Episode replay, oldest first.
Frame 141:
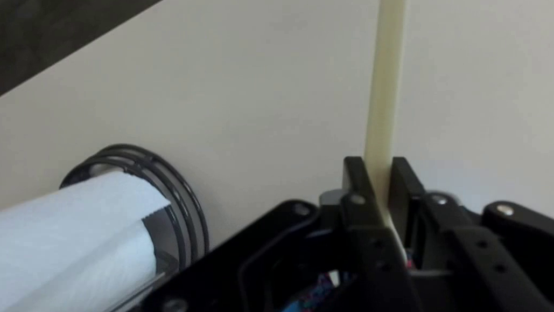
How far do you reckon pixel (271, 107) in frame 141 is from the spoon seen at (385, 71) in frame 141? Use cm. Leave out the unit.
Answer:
16.9
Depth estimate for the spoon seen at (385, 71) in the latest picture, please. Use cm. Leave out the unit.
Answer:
14.3
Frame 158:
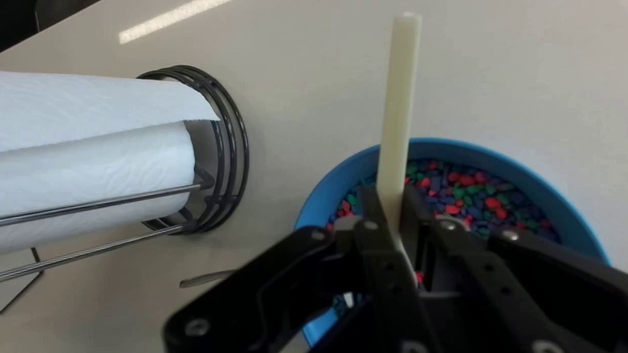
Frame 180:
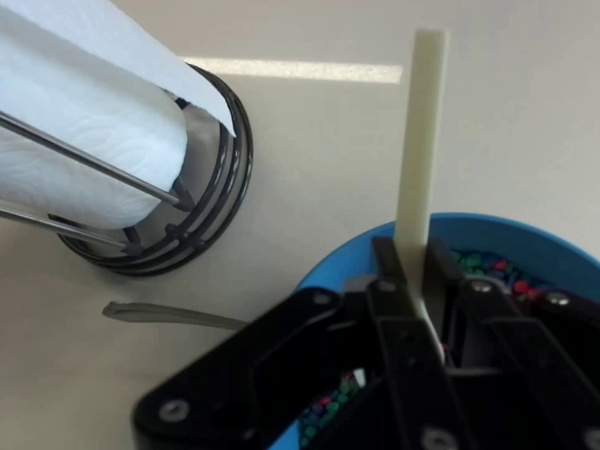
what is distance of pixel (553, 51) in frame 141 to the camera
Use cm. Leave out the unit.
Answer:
21.7
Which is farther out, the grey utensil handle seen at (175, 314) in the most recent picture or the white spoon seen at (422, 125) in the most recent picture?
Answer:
grey utensil handle
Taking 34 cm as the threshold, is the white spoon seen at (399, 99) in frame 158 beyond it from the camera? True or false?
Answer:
False.
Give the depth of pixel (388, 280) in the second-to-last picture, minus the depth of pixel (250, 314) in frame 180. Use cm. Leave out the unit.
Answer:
-20.5
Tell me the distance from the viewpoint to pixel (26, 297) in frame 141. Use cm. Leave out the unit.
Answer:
23.5
